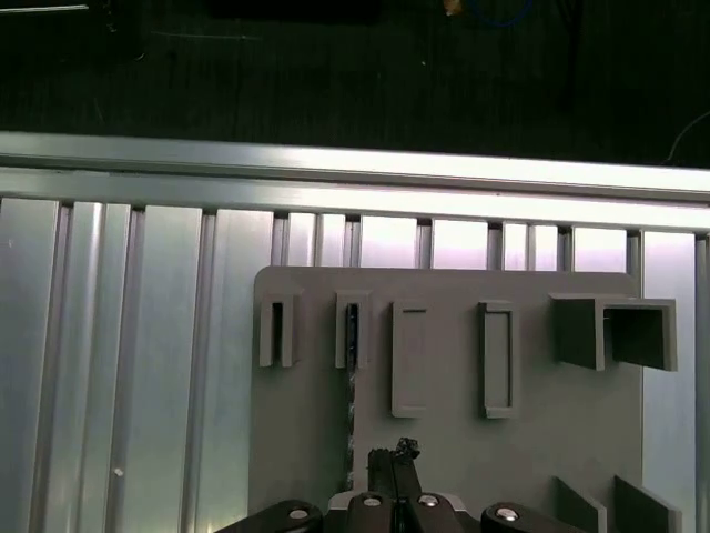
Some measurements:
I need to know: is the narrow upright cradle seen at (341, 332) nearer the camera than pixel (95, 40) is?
yes
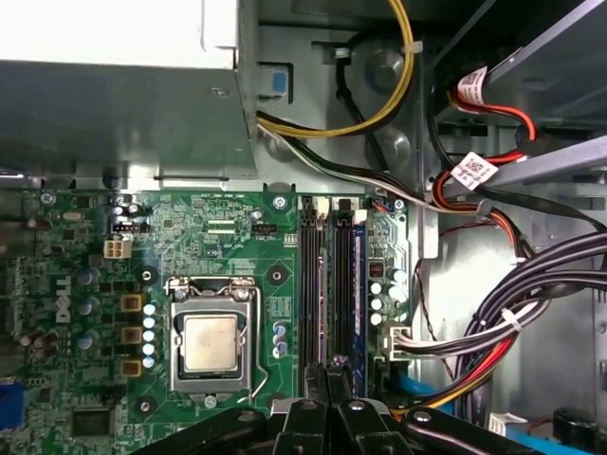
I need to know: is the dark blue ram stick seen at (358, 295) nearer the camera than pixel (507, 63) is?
no
